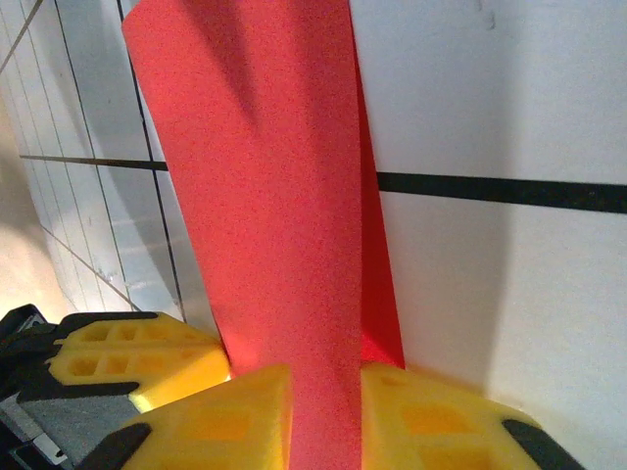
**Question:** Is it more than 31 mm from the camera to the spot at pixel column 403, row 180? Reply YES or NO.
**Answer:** YES

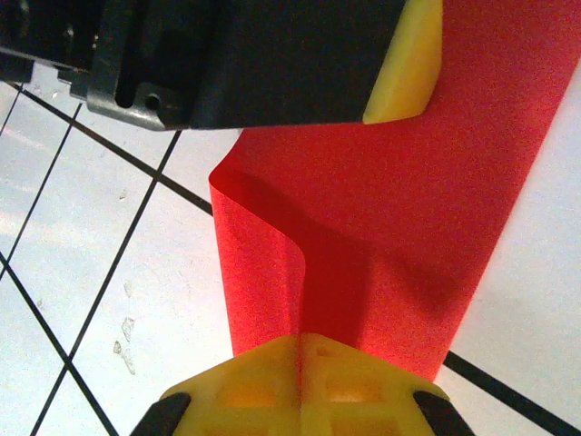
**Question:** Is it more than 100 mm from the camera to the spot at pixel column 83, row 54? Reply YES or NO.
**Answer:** NO

